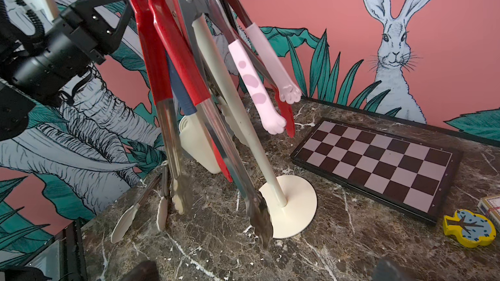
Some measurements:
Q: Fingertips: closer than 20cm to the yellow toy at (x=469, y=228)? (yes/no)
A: no
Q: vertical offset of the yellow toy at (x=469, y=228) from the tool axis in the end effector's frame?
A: 15.1cm down
